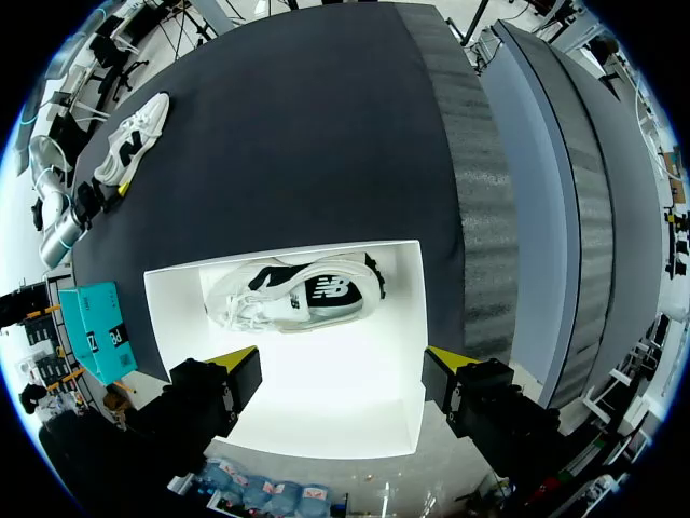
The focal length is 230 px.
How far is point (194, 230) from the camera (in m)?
0.38
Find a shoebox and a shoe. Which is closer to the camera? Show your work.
Shoebox: at (339, 394), depth ≈ 37.9 cm
Shoe: at (270, 294), depth ≈ 29.2 cm
Depths: 29.2 < 37.9
Closer: shoe
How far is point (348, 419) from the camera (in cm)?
34.2
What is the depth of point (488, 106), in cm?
30.3
